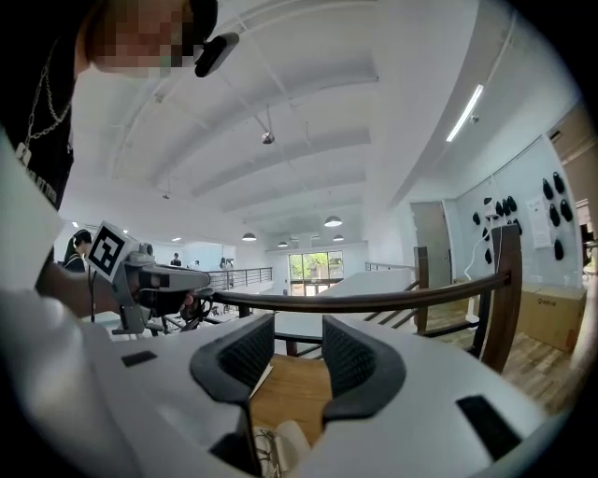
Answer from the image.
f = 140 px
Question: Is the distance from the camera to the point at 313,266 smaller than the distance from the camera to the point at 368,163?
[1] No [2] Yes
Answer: [1]

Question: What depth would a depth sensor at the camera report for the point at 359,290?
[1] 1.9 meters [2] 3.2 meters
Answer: [1]

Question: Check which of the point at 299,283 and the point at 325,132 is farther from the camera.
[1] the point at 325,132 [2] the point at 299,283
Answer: [2]

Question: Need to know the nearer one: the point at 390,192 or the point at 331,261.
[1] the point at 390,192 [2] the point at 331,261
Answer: [1]

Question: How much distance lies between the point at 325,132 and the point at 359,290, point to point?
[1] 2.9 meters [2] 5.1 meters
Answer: [1]

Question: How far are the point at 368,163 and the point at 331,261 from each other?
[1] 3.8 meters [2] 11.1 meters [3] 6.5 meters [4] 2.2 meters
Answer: [1]

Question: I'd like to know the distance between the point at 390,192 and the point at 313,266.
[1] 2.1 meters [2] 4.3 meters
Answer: [2]

